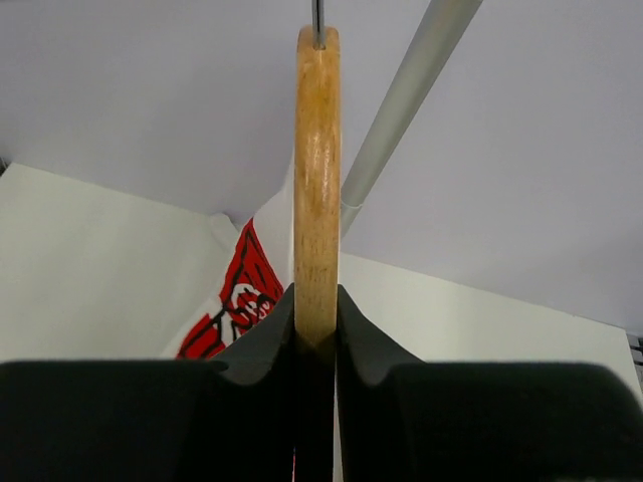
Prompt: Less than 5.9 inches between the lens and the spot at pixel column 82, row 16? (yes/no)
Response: no

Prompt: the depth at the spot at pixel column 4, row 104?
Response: 18.7 inches

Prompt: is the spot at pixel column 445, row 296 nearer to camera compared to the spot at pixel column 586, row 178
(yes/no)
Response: no

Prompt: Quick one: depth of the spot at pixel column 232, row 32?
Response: 13.9 inches

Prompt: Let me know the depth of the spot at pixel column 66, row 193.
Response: 22.7 inches

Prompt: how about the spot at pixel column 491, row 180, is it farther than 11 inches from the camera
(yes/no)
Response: yes

